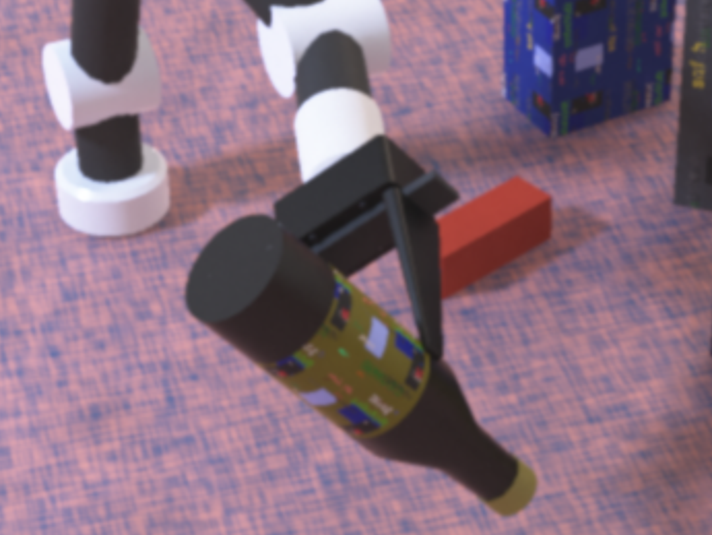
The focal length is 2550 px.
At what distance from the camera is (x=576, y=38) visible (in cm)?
172.8

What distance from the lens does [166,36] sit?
6.196ft

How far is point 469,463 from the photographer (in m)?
1.31

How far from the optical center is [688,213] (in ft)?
5.55

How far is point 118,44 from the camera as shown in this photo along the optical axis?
159.6 centimetres

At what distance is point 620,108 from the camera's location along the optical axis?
5.851 feet
